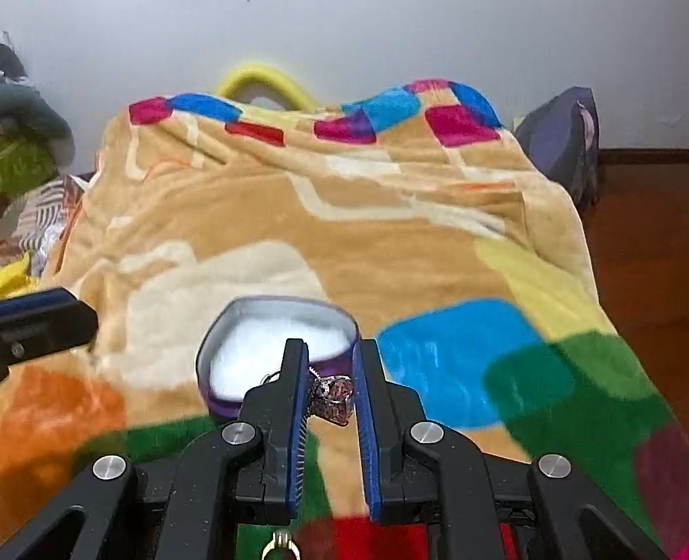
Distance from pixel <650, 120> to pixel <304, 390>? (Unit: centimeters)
195.5 centimeters
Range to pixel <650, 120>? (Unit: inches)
52.7 inches
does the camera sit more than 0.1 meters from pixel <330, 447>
yes
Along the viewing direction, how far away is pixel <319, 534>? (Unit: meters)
0.174 meters
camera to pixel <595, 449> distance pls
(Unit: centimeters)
18.6 centimeters
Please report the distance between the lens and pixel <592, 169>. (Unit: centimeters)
120.0 centimeters
